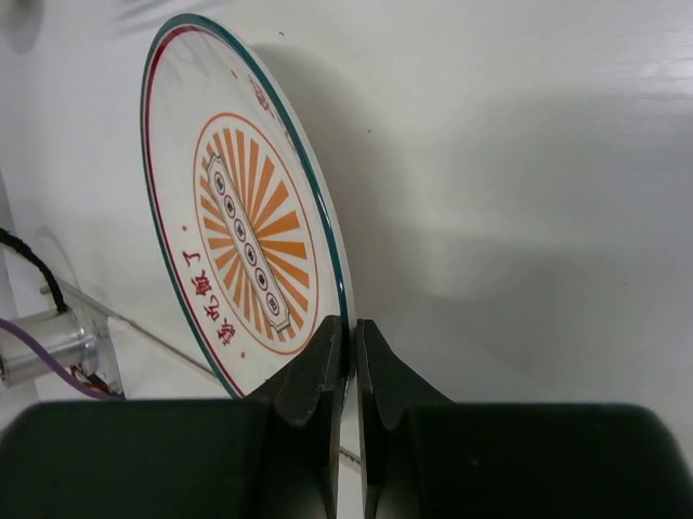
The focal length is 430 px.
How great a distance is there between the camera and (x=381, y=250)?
0.594 ft

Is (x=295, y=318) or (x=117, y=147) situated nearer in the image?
(x=295, y=318)

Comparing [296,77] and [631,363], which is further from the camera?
[296,77]

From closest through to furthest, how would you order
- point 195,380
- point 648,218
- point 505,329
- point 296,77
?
point 648,218 → point 505,329 → point 296,77 → point 195,380

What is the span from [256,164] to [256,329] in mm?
90

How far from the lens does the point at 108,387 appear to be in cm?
43.0

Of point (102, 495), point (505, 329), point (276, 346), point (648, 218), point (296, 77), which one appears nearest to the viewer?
point (102, 495)

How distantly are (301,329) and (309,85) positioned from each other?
111 mm

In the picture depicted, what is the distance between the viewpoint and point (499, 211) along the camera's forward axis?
0.476 ft

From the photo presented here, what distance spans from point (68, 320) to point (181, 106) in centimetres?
33.8

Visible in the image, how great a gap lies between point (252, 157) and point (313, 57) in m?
0.051

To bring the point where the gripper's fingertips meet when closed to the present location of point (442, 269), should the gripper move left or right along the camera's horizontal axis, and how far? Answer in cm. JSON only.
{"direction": "right", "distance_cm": 3.7}

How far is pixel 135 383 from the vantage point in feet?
1.285

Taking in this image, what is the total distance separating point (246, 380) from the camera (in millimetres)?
240

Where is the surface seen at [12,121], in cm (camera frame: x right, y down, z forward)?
(-39.8, -16.7, 49.0)

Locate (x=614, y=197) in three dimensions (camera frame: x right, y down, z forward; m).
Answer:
(0.075, -0.020, 0.122)

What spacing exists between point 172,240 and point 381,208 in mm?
151

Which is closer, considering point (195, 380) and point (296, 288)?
point (296, 288)

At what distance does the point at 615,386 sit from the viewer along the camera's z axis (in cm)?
13.3

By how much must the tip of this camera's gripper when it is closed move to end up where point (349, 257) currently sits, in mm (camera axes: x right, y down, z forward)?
(0, -25, 45)

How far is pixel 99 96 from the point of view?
12.79 inches

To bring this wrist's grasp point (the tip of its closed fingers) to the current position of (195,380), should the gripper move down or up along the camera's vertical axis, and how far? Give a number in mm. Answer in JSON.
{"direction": "down", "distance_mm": 64}

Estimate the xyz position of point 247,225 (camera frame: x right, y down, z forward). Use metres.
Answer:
(-0.054, -0.020, 0.214)

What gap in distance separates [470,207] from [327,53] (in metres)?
0.089

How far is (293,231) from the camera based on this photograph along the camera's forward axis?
0.620ft

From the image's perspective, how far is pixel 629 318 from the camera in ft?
0.416

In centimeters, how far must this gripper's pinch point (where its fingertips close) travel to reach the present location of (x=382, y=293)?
4.1
